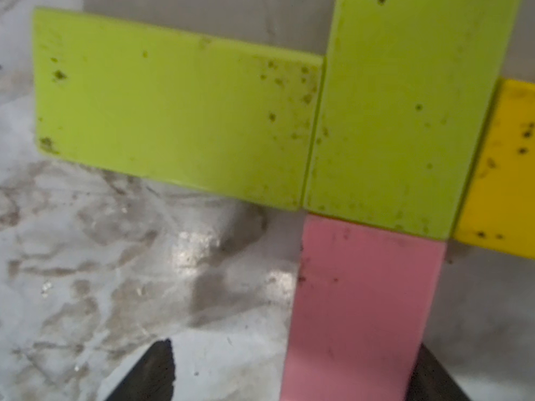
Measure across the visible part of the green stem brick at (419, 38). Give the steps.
Physical span ≈ 2.9 cm
Edge pixels: (332, 22), (504, 54)
Apparent span = √((504 − 332)² + (54 − 22)²) = 175 px
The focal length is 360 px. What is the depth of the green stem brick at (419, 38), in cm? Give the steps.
Depth = focal length × physical span / apparent span = 360 × 2.9 / 175 = 6.0 cm
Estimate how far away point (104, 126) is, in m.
0.076
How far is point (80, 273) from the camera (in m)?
0.107
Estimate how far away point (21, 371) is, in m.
0.122
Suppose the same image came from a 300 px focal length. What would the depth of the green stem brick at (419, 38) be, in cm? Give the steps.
Depth = focal length × physical span / apparent span = 300 × 2.9 / 175 = 5.0 cm
